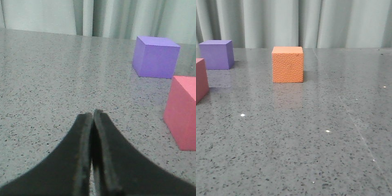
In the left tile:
object width the purple cube at x=155, y=57: 7.9 cm
